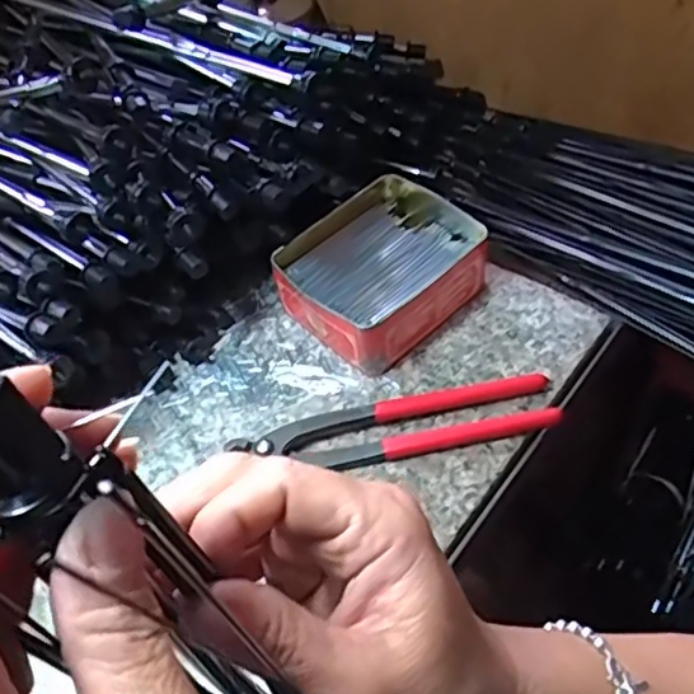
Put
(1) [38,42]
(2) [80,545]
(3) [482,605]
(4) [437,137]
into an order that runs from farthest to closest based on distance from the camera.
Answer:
(3) [482,605], (4) [437,137], (1) [38,42], (2) [80,545]

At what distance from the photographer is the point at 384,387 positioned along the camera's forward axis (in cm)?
46.8

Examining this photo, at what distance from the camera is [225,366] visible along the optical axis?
493 millimetres

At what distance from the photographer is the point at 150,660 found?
139 mm

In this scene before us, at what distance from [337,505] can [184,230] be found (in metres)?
0.262

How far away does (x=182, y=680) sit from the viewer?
0.460ft

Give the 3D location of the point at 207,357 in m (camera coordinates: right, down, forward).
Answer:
(-0.094, 0.007, 0.498)

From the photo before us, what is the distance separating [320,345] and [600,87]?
310 mm

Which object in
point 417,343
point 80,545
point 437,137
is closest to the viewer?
point 80,545

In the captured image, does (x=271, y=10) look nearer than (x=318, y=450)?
No

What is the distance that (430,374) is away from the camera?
1.550 ft

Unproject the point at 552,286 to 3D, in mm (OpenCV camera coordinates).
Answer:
(148, -44, 531)

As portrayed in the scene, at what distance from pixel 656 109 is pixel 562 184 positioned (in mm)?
90

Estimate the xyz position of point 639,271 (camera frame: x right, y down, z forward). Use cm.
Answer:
(19.5, -5.0, 48.9)

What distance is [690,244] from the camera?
491 millimetres

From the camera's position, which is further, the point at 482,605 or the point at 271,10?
the point at 482,605

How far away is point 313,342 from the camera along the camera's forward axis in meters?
0.495

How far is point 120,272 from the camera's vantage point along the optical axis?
1.402 feet

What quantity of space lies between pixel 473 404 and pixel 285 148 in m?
0.198

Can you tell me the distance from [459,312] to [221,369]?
0.165 metres

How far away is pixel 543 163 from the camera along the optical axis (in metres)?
0.591

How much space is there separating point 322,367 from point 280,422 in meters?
0.047

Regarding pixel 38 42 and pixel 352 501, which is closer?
pixel 352 501
